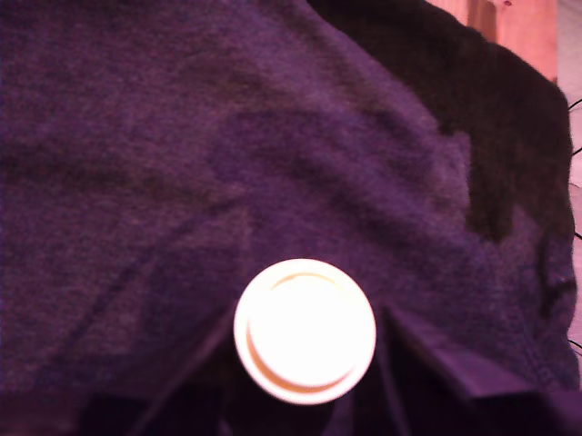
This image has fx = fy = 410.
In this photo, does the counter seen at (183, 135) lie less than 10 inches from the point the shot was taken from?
Yes.
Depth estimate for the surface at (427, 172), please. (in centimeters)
17.3 centimeters.
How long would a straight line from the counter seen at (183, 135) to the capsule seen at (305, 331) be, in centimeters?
10.0 centimeters.
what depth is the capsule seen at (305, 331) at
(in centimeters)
10.1 centimeters.
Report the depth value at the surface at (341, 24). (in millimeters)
193 millimeters.
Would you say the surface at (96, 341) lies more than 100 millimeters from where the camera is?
Yes.
